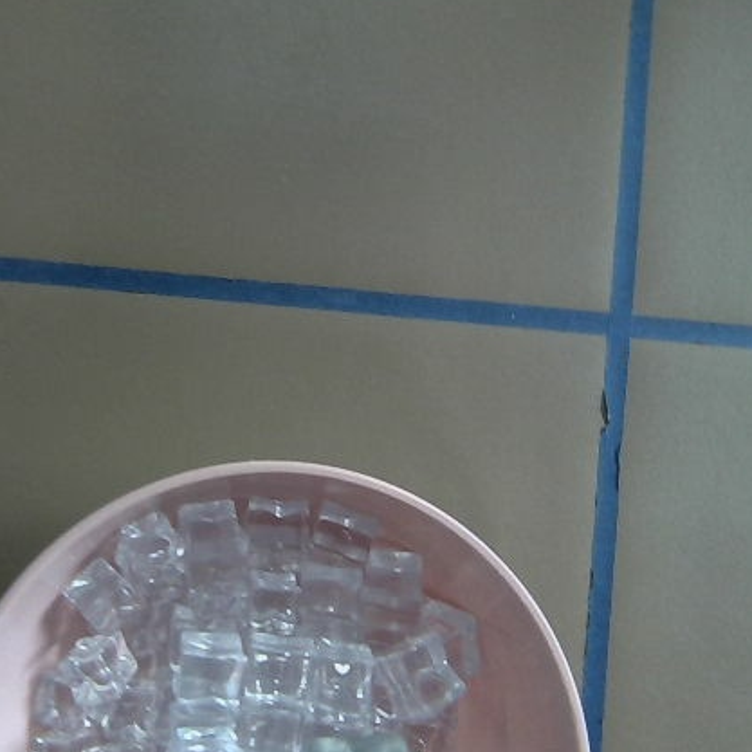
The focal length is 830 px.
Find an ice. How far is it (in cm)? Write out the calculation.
Location: (210, 669)
Endpoints: (180, 664), (245, 667)
Size in the image = sqrt((245 - 180)^2 + (667 - 664)^2) = 65 px
True size: about 2.3 cm
Depth = focal length * true size / size in the image = 830 * 2.3 / 65 = 29.4 cm
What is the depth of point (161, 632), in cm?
30.4
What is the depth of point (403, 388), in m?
0.361
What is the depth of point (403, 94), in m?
0.364
